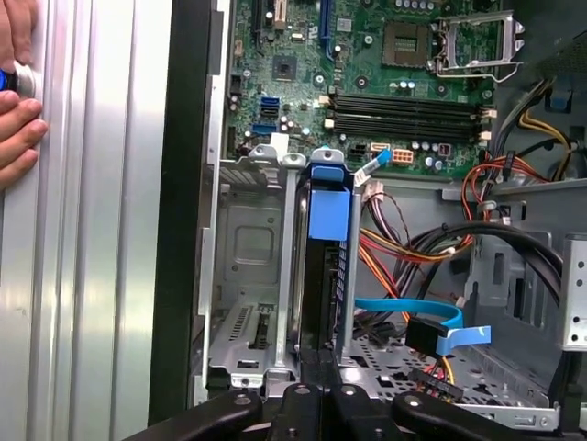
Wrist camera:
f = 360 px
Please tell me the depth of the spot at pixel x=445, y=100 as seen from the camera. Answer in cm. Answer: about 33.5 cm
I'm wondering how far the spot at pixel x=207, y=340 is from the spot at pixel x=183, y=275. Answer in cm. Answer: about 3.6 cm
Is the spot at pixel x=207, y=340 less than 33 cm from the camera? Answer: yep
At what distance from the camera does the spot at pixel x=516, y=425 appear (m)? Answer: about 0.190 m
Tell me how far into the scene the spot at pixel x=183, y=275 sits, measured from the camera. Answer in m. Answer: about 0.177 m
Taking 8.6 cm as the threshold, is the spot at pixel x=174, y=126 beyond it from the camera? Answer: yep
